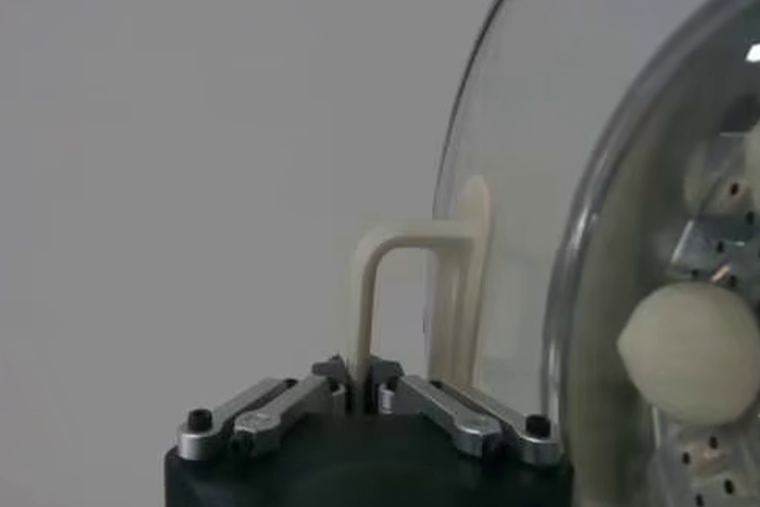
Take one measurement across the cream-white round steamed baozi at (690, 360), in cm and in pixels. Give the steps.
True size ≈ 7.5 cm
Endpoints: (690, 283), (690, 423)
Apparent size = 423 - 283 = 140 px
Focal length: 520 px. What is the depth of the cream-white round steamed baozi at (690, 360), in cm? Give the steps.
Depth = focal length · true size / apparent size = 520 · 7.5 / 140 = 27.9 cm
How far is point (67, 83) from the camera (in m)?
0.506
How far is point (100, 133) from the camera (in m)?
0.512
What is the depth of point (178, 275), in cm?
52.9
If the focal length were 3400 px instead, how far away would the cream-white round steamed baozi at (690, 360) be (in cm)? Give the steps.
Depth = focal length · true size / apparent size = 3400 · 7.5 / 140 = 182.1 cm
